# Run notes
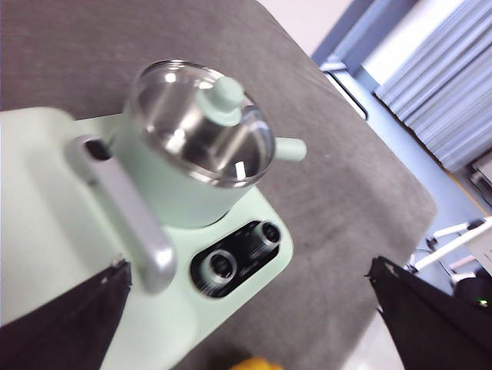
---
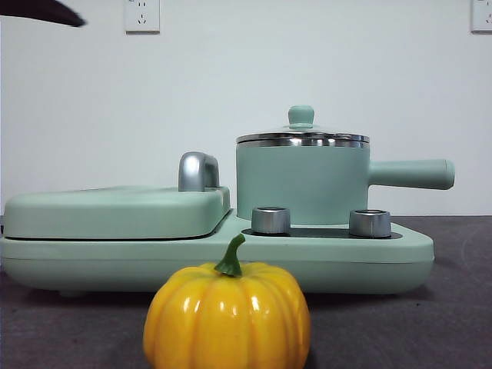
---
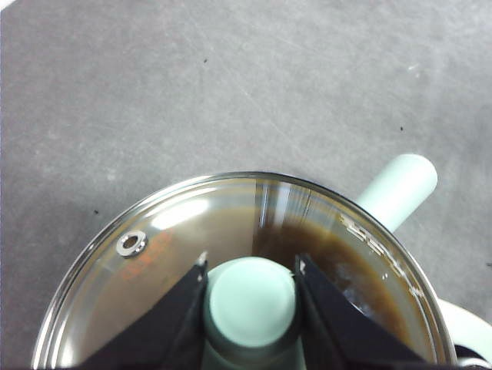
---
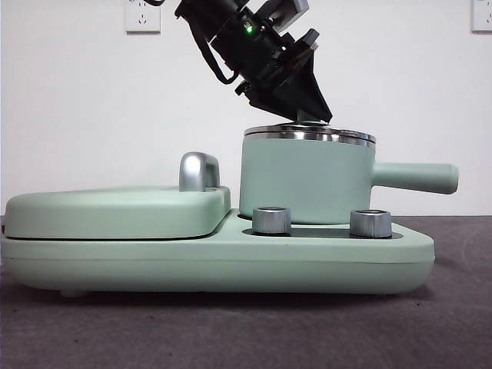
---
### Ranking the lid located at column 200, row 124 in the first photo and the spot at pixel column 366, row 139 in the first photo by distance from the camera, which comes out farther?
the spot at pixel column 366, row 139 in the first photo

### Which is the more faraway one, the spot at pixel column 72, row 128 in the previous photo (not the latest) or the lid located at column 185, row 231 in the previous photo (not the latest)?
the spot at pixel column 72, row 128 in the previous photo (not the latest)

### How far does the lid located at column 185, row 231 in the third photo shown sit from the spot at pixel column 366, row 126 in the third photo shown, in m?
~0.284 m

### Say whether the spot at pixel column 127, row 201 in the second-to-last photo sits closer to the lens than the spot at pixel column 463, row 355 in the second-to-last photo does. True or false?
false

